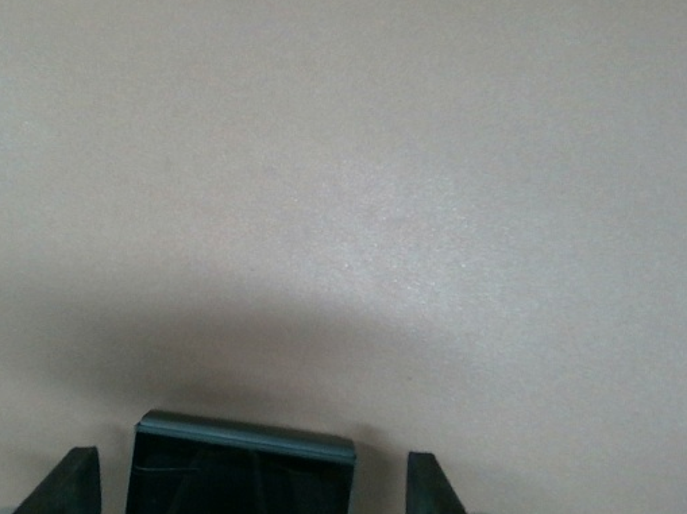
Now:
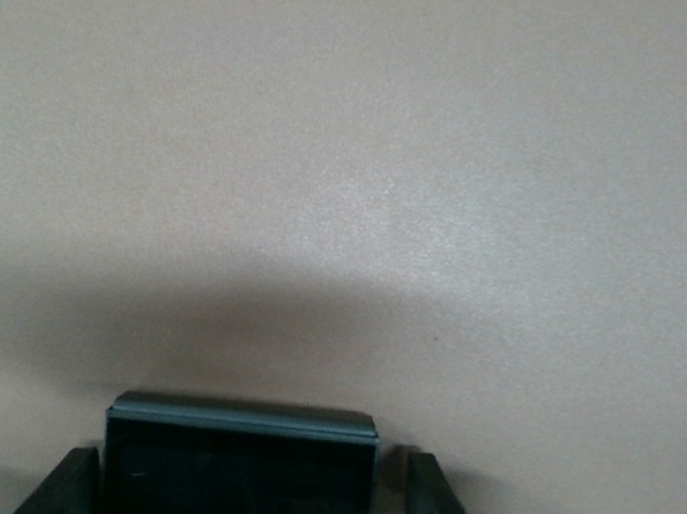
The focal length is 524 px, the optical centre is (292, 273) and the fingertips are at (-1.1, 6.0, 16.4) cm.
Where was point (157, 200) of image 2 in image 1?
[159, 225]
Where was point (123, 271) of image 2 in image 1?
[129, 291]
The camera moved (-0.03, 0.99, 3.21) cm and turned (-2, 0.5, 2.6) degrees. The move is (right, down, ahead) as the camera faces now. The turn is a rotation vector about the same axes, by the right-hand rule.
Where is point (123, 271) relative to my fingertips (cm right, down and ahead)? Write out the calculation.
Same point in image 1: (129, 291)
Lens distortion: small
Without the rotation = (129, 291) rotated by (2, -0.5, -2.6) degrees = (125, 280)
Shift in y = 280 - 271 = 9 px, too small to triangulate
Estimated depth ~ 15.3 cm
Right of the camera = (x - centre x) * depth / focal length = (123 - 292) * 15.3 / 524 = -4.9 cm
Down from the camera = (y - centre y) * depth / focal length = (271 - 273) * 15.3 / 524 = -0.1 cm
Offset = (right, down, depth) - fingertips = (-4.9, -0.1, 15.3) - (-1.1, 6.0, 16.4) = (-3.8, -6.1, -1.1) cm
Between the fingers? no
